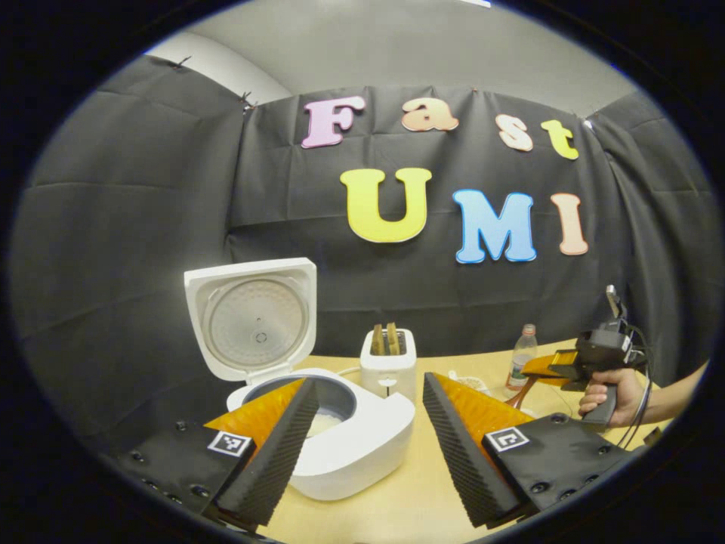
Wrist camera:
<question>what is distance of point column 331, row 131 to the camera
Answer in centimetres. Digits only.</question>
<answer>89</answer>
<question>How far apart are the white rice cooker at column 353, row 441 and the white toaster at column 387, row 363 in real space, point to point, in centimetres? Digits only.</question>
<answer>29</answer>
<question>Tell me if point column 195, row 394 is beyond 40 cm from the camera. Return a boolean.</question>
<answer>true</answer>
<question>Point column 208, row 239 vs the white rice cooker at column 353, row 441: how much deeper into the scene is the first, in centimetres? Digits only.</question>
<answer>58</answer>
